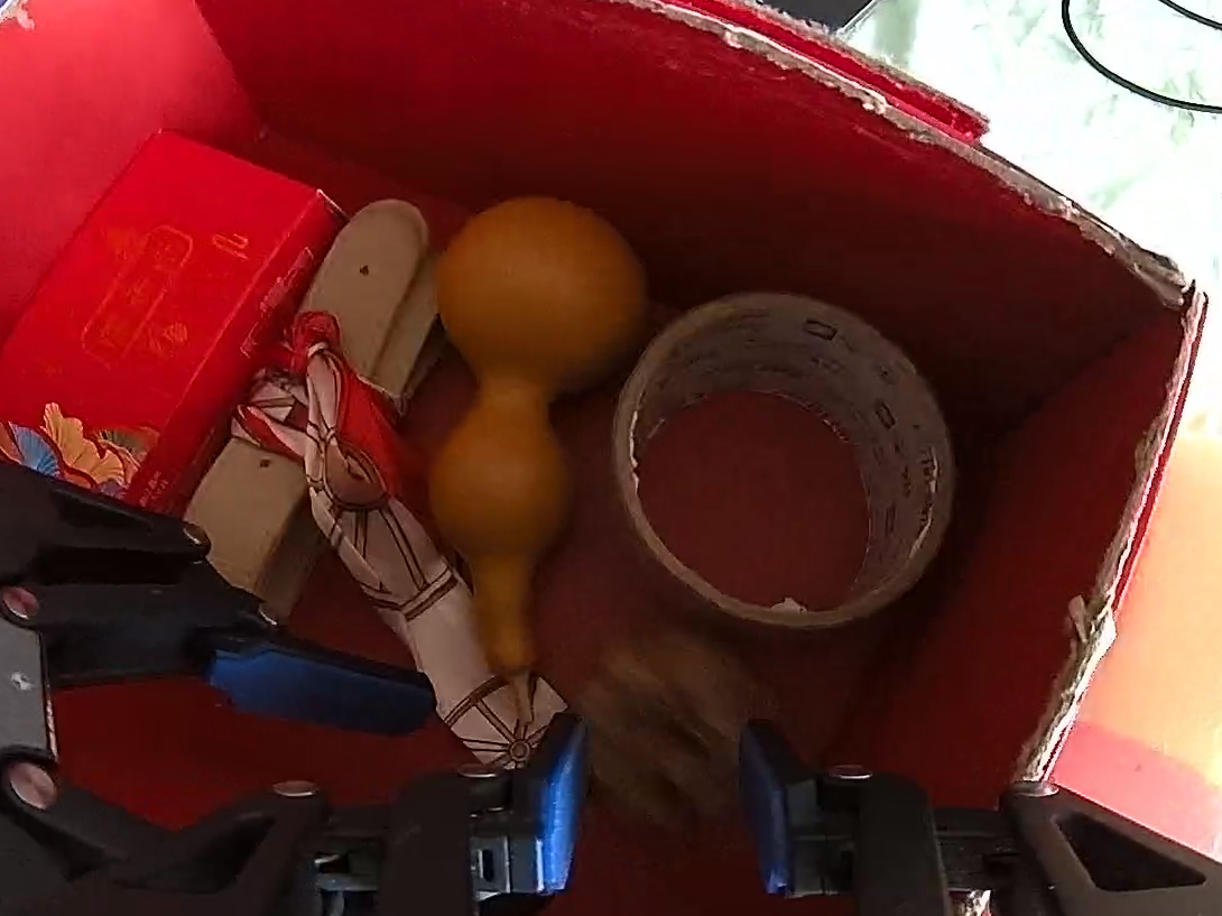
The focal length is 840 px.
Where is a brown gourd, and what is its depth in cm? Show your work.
Pixel: (537, 285)
Endpoints: (528, 670), (543, 199)
Span in pixels = sqrt((543 - 528)^2 + (670 - 199)^2) = 471 px
Physical span ≈ 12.6 cm
Depth = focal length * physical span / span in pixels = 840 * 12.6 / 471 = 22.5 cm
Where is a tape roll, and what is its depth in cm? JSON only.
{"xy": [798, 350], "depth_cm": 22.3}
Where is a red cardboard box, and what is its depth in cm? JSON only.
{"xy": [119, 376], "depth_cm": 20.5}
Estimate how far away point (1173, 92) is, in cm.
30.0
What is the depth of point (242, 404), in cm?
22.3
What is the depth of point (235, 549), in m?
0.206
